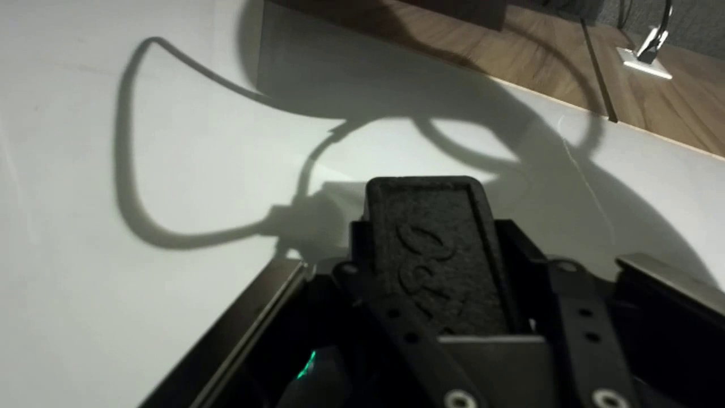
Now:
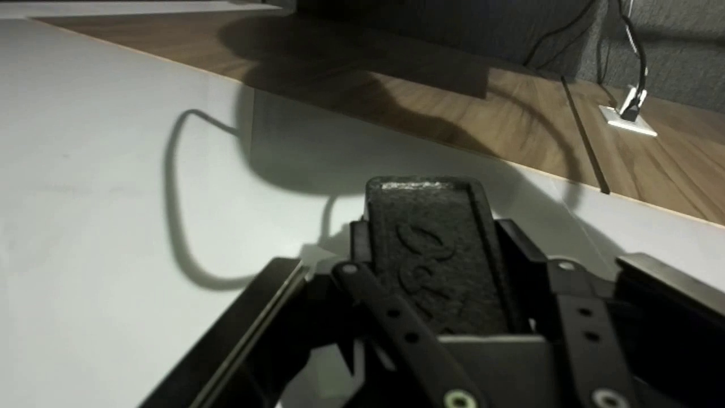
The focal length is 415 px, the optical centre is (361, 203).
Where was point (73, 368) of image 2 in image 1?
[107, 210]
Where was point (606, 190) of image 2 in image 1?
[614, 119]
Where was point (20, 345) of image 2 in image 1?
[57, 188]
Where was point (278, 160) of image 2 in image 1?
[292, 65]
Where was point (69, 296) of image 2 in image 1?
[98, 156]
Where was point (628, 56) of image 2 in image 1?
[654, 1]
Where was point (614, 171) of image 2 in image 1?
[624, 104]
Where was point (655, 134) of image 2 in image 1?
[669, 77]
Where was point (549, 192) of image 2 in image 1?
[557, 117]
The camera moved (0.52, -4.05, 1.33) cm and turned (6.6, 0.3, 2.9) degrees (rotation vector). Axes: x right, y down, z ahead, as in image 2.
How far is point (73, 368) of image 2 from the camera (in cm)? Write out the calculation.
Match in image 1: (107, 210)
Lens distortion: small
Without the rotation = (107, 210) rotated by (-6.6, -0.3, -2.9) degrees = (103, 271)
Disparity in y = 271 - 368 = -97 px
Pixels from centre = 271 - 203 = 68 px
Depth = (focal length * move down - pixels from centre * move ahead) / disparity = (415 * (-4.05) - 68 * 1.33) / (-97) = (-1680.75 - 90.44) / (-97) = -1771.19 / (-97) = 18.3 cm
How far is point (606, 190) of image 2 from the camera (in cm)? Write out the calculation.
Match in image 1: (614, 119)
Lens distortion: small
Without the rotation = (614, 119) rotated by (-6.6, -0.3, -2.9) degrees = (603, 156)
Disparity in y = 156 - 190 = -34 px
Pixels from centre = 156 - 203 = -47 px
Depth = (focal length * move down - pixels from centre * move ahead) / disparity = (415 * (-4.05) - (-47) * 1.33) / (-34) = (-1680.75 - (-62.51)) / (-34) = -1618.24 / (-34) = 47.6 cm
